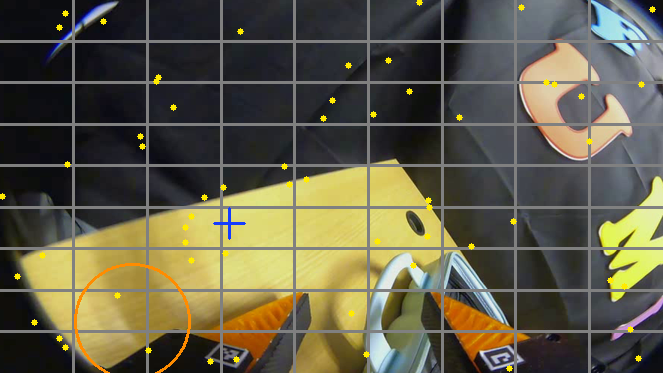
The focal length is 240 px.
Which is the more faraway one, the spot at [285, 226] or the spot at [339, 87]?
The spot at [339, 87].
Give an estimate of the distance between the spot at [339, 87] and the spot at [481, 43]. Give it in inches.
13.3 in.
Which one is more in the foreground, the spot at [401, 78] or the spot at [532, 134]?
The spot at [532, 134].
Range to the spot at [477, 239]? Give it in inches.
17.7 in.
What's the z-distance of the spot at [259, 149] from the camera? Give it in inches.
22.3 in.
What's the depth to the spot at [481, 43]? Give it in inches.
13.2 in.
